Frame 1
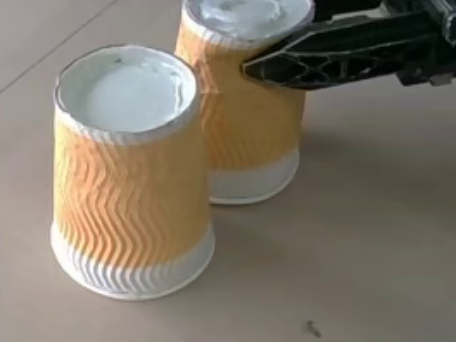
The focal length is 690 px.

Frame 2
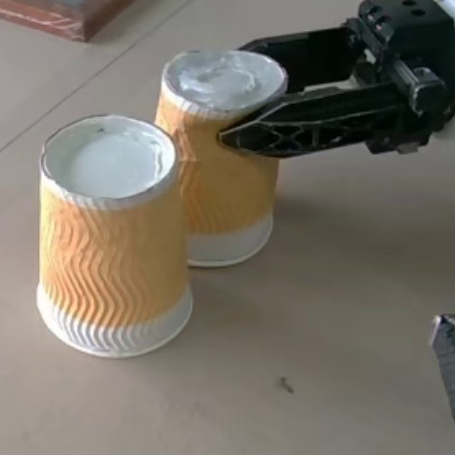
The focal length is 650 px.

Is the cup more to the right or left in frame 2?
left
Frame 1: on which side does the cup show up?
left
